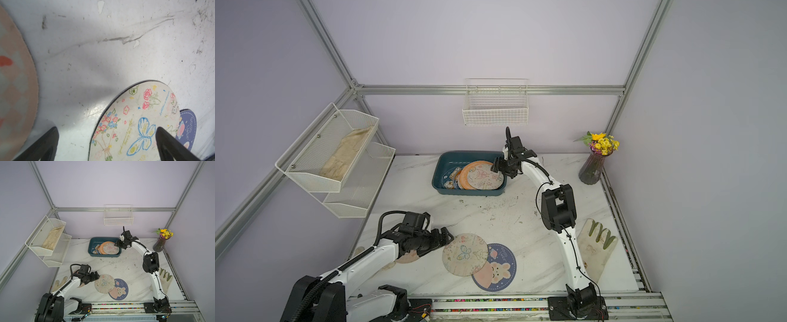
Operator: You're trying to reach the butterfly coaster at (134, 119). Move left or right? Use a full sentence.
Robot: Measured against the claw, the butterfly coaster at (134, 119) lies right.
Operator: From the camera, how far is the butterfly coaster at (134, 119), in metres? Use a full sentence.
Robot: The estimated depth of the butterfly coaster at (134, 119) from the camera is 0.142 m.
